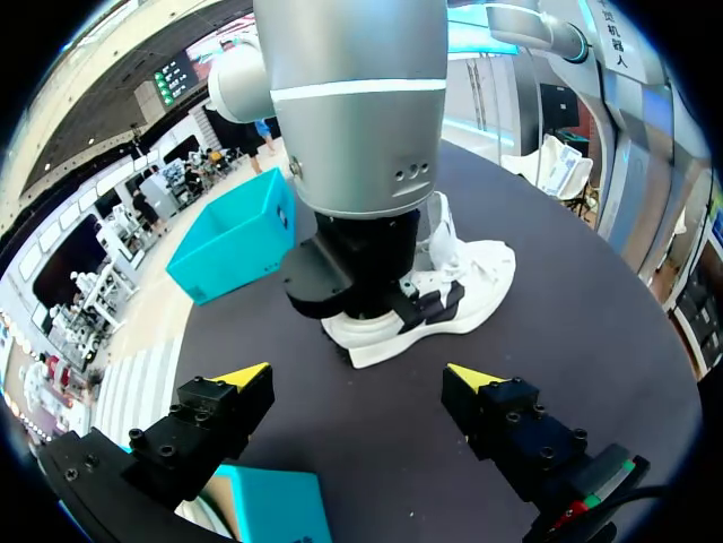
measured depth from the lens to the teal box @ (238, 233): 42.7cm.
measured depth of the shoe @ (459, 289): 27.3cm.
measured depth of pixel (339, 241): 17.2cm.
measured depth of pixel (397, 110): 8.1cm.
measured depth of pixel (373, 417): 25.5cm.
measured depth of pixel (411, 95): 7.6cm.
